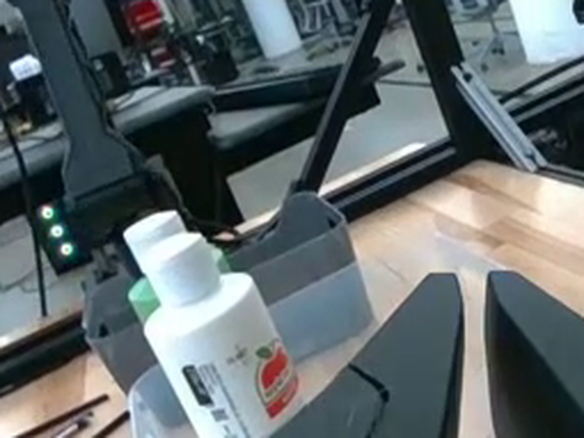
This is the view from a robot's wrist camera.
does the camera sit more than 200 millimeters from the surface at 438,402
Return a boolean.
false

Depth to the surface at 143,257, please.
337 millimeters

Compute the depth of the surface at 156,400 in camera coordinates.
471 millimeters

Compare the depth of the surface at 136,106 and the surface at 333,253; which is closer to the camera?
the surface at 333,253

